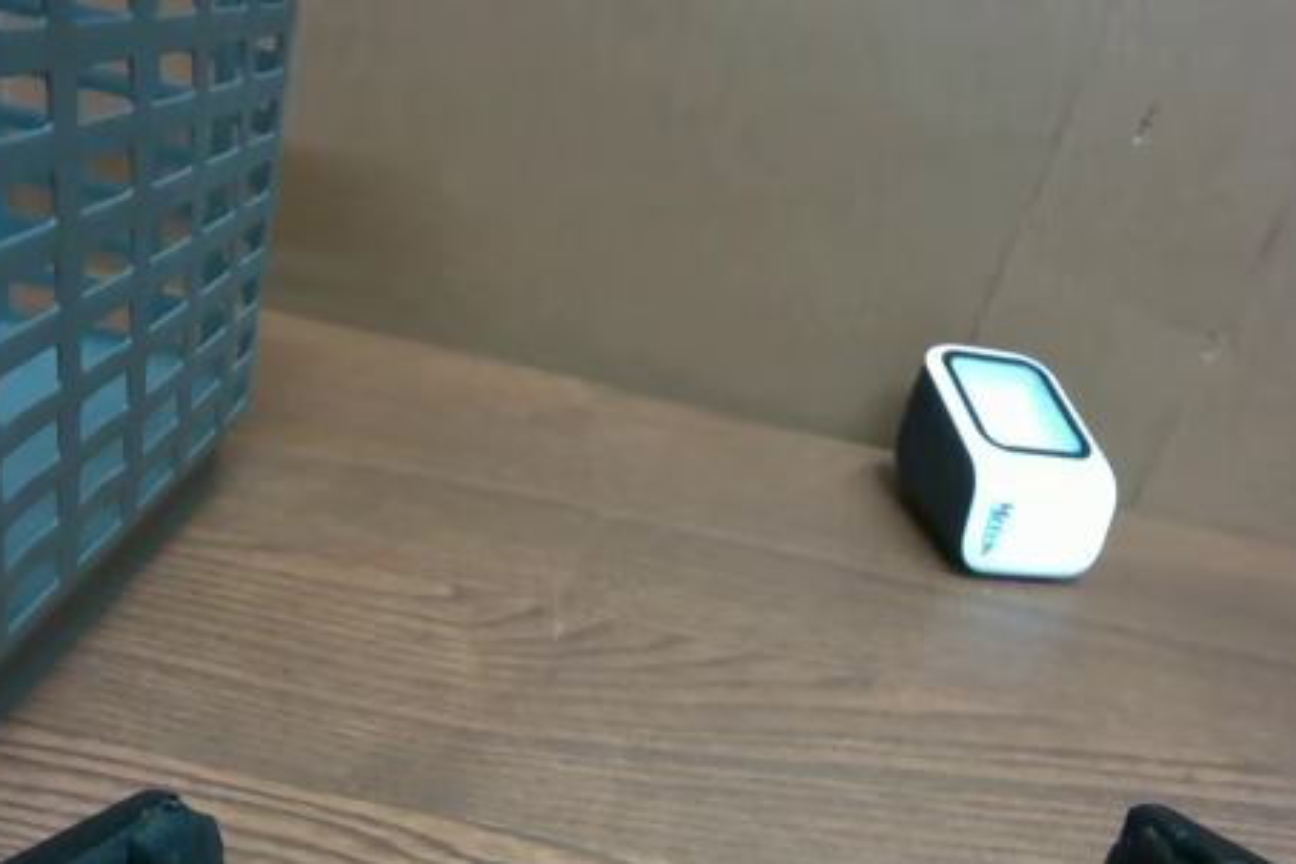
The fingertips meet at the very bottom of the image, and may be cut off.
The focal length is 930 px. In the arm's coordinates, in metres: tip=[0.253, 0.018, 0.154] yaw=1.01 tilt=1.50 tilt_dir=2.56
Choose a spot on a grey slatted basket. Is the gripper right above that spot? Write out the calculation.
Grey slatted basket: at (10, 153)
Where the gripper would land: below the image
Error right in the image ≈ -0.149 m
Error up in the image ≈ 0.153 m
Image right, in the arm's axes = (cos(yaw), sin(yaw)) = (cos(1.01), sin(1.01)) = (0.532, 0.847)
Image up, in the arm's axes = (-sin(yaw), cos(yaw)) = (-0.847, 0.532)
Move = error right × image right + error up × image up = -0.149 × (0.532, 0.847) + 0.153 × (-0.847, 0.532) = (-0.209, -0.045) m
Target = tip + move = (0.253, 0.018) + (-0.209, -0.045) = (0.044, -0.027) m
Length of the move = √((-0.209)² + (-0.045)²) = 0.214 m
Lined up (within 0.02 m)? 0.214 ≥ 0.02, so no
